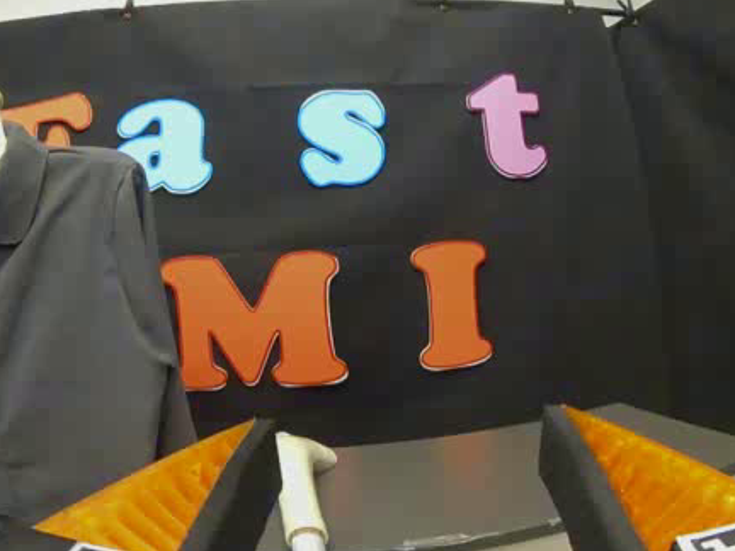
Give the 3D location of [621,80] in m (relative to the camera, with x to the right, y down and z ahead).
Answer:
(0.745, -0.636, 1.413)

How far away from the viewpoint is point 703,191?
3.823 feet

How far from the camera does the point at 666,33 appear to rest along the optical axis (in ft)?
4.01

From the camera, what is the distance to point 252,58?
1283 mm

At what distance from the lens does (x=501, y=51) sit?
1.39 metres

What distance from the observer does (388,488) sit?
578 mm

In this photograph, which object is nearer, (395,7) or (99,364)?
(99,364)

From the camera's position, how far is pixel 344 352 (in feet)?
4.02

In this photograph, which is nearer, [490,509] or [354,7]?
[490,509]

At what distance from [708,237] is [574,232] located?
344 mm

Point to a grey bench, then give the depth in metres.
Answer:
(458, 492), 0.543 metres

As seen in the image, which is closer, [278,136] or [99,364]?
[99,364]

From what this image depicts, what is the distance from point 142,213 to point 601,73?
139.1 centimetres

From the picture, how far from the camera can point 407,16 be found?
4.497 ft

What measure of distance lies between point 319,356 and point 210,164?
21.78 inches

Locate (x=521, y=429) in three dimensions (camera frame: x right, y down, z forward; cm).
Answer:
(20.8, 25.2, 73.3)

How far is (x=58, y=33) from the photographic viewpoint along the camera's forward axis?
4.103 ft

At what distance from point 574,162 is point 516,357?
59.7 centimetres
